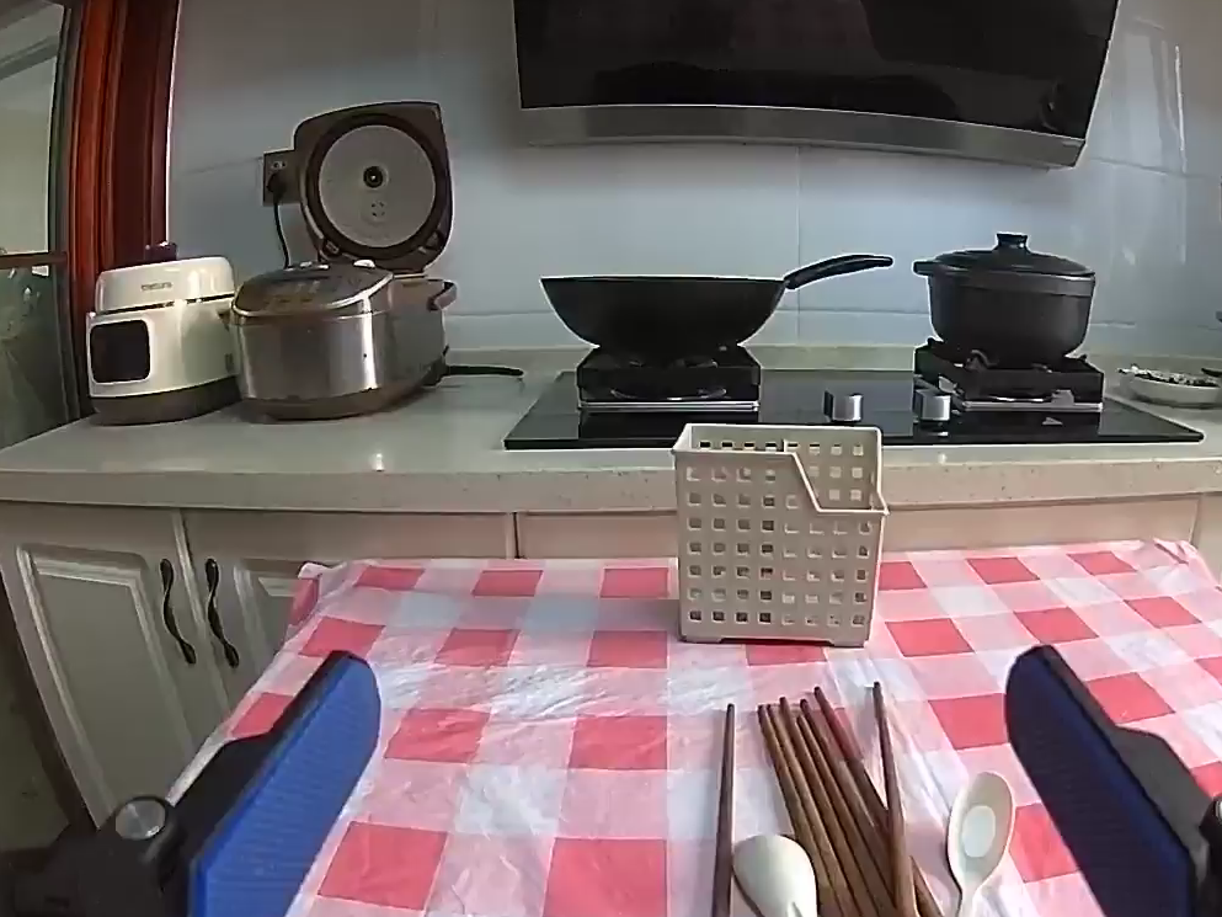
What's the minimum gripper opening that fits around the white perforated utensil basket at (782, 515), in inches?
5.5 in
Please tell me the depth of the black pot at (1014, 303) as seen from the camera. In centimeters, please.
86.7 cm
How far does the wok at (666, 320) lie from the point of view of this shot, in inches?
33.5 in
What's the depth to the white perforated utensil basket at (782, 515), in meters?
0.518 m
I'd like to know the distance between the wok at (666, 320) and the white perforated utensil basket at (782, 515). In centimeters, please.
39.4 cm
